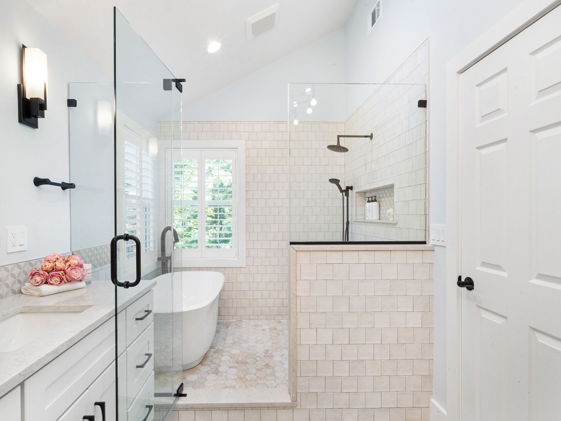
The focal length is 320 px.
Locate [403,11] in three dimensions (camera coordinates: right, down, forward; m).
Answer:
(0.90, -1.48, 2.44)

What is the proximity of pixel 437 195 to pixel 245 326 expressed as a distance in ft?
8.35

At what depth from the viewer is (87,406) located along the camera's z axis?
110cm

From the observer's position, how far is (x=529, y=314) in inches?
53.6

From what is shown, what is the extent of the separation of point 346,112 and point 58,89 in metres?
1.84

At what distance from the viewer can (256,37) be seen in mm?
3102

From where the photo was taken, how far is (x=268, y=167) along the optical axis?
3900 mm

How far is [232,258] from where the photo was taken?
12.7ft

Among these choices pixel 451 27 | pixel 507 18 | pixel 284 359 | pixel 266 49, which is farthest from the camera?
pixel 266 49

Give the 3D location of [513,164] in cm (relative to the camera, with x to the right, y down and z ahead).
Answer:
(99, -19, 143)

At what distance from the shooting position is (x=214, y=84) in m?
3.64

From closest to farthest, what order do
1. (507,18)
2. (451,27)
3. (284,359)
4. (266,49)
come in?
(507,18) → (451,27) → (284,359) → (266,49)

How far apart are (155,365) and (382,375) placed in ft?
4.63

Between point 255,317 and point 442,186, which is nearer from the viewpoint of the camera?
point 442,186

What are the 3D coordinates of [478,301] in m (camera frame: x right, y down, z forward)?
(0.99, 0.46, 1.66)

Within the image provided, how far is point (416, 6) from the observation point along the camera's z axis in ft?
7.33

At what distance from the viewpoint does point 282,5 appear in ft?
9.16

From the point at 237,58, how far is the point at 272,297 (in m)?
2.73

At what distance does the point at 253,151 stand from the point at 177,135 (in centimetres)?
191

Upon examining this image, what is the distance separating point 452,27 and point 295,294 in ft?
5.87

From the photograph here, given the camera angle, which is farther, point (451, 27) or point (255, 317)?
point (255, 317)

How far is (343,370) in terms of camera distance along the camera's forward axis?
2063 mm

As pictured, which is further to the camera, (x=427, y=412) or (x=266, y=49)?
(x=266, y=49)
